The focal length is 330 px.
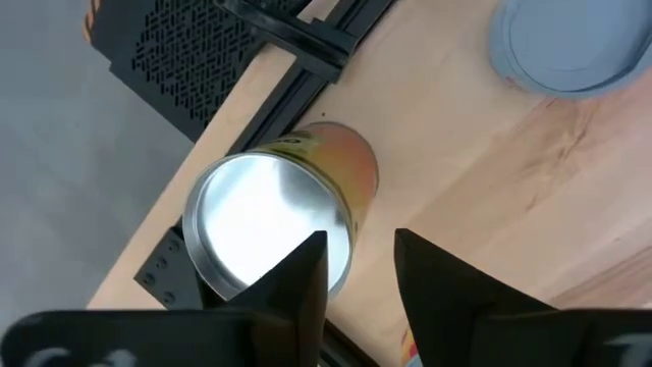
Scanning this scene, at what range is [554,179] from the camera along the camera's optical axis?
0.612ft

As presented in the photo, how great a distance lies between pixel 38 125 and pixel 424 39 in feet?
5.360

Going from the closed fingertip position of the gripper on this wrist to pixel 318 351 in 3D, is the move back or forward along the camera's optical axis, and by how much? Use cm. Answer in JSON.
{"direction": "back", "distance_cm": 2.6}

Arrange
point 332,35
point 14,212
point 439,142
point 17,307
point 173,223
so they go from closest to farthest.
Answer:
point 332,35 < point 439,142 < point 173,223 < point 14,212 < point 17,307

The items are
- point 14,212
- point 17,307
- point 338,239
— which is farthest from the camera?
point 17,307

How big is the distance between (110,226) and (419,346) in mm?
1525

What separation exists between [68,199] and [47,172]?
135 millimetres

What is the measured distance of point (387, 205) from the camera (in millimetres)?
214

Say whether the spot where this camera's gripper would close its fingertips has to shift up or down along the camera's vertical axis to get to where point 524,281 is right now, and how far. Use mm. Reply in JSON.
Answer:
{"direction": "down", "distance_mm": 41}

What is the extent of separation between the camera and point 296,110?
19.4 centimetres

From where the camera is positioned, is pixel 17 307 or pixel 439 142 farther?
pixel 17 307

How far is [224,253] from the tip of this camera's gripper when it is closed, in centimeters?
6.4

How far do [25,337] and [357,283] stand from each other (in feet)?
0.700

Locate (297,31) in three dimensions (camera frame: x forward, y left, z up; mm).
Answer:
(172, 16, 81)

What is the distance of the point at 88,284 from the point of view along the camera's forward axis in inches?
56.55

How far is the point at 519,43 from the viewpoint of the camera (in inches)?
5.81

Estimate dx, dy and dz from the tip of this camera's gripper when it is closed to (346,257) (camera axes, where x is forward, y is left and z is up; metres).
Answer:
(0.018, 0.003, -0.008)

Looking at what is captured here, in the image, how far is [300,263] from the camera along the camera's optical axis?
0.079 m

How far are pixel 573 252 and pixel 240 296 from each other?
0.688ft

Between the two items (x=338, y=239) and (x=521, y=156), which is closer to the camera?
(x=338, y=239)

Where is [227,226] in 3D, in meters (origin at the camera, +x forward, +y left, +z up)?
(0.138, 0.042, -0.017)

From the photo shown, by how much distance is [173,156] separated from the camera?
3.781ft

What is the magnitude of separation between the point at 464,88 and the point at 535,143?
5.1 centimetres

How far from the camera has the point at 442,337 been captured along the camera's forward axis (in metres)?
0.071

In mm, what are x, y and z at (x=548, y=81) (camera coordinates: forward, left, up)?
(149, -100, 48)

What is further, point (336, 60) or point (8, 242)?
point (8, 242)

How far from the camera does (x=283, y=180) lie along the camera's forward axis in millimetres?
128
